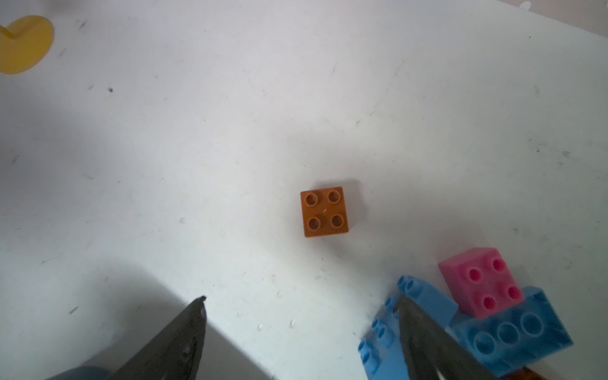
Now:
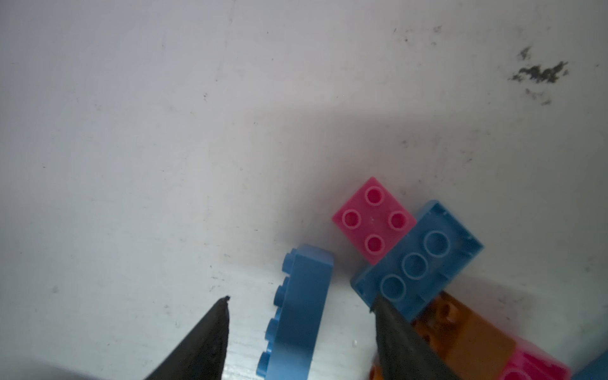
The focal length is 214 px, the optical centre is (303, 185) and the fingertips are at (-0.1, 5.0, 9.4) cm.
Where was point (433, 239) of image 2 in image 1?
[528, 319]
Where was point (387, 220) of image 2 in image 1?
[504, 288]
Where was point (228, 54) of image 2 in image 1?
[386, 100]
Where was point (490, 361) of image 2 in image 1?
out of view
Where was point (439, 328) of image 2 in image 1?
out of view
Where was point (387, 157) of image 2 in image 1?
[498, 235]
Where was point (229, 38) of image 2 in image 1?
[390, 87]
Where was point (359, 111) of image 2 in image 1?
[483, 190]
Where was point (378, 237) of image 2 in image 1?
[493, 299]
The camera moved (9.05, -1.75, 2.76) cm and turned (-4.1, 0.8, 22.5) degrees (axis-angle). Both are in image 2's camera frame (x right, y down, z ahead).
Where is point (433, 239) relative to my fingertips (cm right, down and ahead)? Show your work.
Same point in image 1: (528, 319)
Lens distortion: small
With the camera's turn undone = (528, 319) rotated by (4.1, -0.8, -22.5) degrees = (546, 207)
Shift in x = 546 − 433 = 113 px
Pixels from centre = 546 − 303 = 243 px
Depth = (focal length × move right − pixels from centre × move ahead) ÷ shift = (214 × 9.05 − 243 × 2.76) ÷ 113 = (1936.7 − 670.68) ÷ 113 = 1266.02 ÷ 113 = 11.2 cm
Right of the camera ≈ 6.8 cm
Down from the camera ≈ 2.6 cm
Offset = (right, down, depth) − fingertips = (6.8, 2.6, 11.2) − (-0.1, 5.0, 9.4) = (6.9, -2.4, 1.8) cm
Between the fingers? no
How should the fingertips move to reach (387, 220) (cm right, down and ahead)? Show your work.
Same point in image 1: (504, 288)
Lens distortion: small
With the camera's turn undone = (504, 288) rotated by (4.1, -0.8, -22.5) degrees = (515, 189)
Shift in x = 515 − 387 = 128 px
Pixels from centre = 515 − 303 = 212 px
Depth = (focal length × move right − pixels from centre × move ahead) ÷ shift = (214 × 9.05 − 212 × 2.76) ÷ 128 = (1936.7 − 585.12) ÷ 128 = 1351.58 ÷ 128 = 10.6 cm
Right of the camera = (x − centre x) × depth ÷ focal length = (387 − 303) × 10.6 ÷ 214 = 4.2 cm
Down from the camera = (y − centre y) × depth ÷ focal length = (220 − 185) × 10.6 ÷ 214 = 1.7 cm
Offset = (right, down, depth) − fingertips = (4.2, 1.7, 10.6) − (-0.1, 5.0, 9.4) = (4.3, -3.3, 1.2) cm
Between the fingers? no
